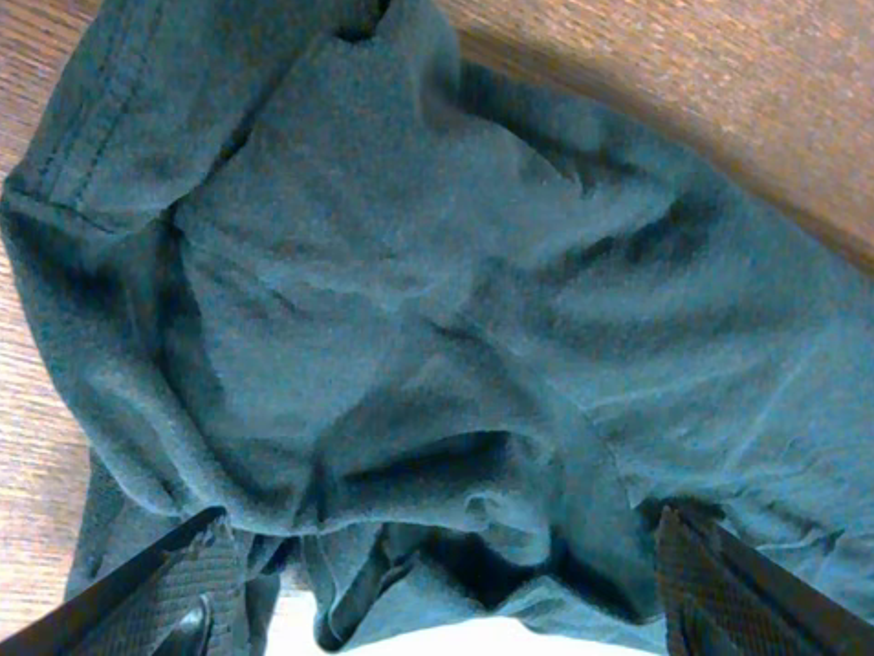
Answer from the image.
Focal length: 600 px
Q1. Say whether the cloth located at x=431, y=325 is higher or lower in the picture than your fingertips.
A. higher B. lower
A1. A

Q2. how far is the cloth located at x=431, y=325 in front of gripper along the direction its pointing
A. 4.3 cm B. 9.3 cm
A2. B

